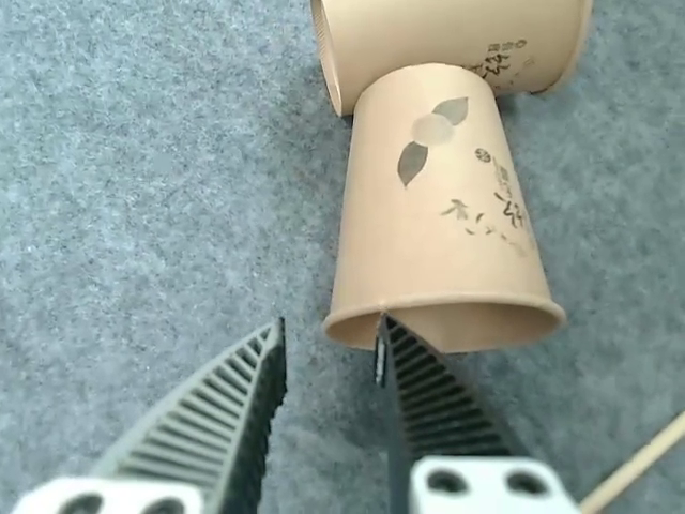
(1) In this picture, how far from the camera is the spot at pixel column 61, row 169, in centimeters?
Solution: Maybe 17.7 cm.
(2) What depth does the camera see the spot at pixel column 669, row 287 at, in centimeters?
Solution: 18.7 cm from the camera.
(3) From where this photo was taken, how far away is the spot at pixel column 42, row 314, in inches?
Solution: Around 6.5 in.
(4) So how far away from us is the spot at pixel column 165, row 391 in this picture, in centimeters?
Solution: 16.4 cm or so.
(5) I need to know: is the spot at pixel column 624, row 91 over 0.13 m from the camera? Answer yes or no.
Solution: Yes
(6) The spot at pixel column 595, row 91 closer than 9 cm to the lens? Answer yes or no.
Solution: No
